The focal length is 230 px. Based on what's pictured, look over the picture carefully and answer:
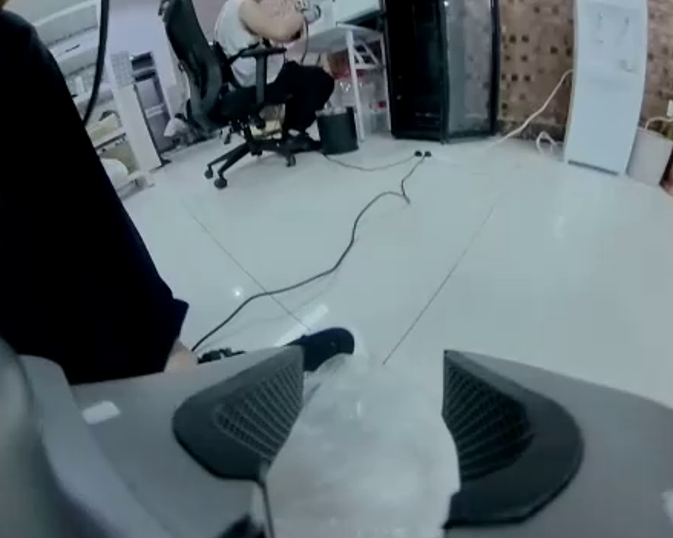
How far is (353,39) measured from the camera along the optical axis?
3.574 ft

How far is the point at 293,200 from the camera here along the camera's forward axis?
0.844 metres

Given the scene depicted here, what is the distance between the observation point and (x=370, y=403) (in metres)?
0.292

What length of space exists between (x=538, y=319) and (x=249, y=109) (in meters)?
1.463

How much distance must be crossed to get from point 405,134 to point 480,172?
0.719m

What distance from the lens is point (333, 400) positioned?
30.7 centimetres

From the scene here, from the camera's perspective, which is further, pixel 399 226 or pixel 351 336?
pixel 399 226

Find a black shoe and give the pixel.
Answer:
[319, 344]

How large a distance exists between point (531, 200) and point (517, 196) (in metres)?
0.045

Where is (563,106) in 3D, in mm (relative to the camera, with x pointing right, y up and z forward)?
(1256, 892, 725)

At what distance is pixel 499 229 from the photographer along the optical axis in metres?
0.480

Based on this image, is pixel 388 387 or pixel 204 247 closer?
pixel 388 387

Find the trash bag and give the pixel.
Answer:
(350,497)

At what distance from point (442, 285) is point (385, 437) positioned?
10.75 inches

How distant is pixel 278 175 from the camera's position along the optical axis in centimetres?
111.3

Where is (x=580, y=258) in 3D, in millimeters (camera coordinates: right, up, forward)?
(527, 6, 343)

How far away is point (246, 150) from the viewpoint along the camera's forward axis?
1.248 meters

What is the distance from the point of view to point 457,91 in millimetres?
928
